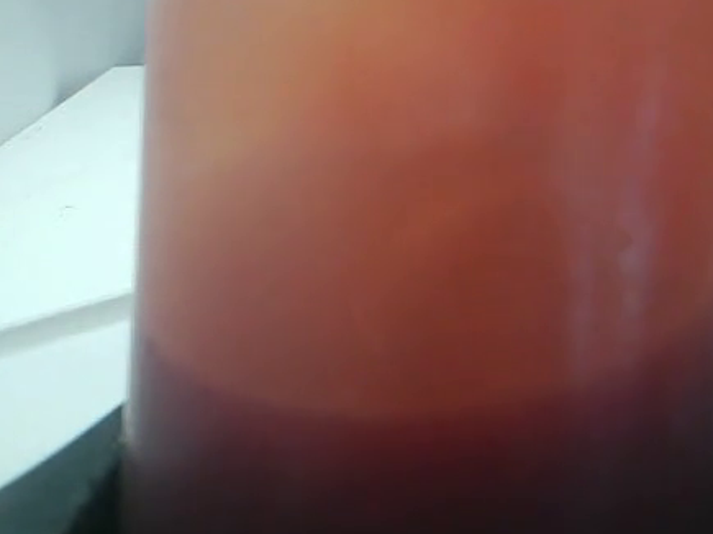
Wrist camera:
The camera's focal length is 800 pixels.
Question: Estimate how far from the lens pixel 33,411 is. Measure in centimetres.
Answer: The depth is 38.7 cm.

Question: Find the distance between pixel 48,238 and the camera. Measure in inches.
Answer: Roughly 20.8 in from the viewpoint.

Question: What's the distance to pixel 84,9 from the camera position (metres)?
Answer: Close to 0.739 m.

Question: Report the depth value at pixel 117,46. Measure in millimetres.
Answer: It's 787 mm away.

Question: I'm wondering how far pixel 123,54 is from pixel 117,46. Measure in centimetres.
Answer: 1.1 cm or so.

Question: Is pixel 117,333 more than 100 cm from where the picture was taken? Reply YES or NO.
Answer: NO.

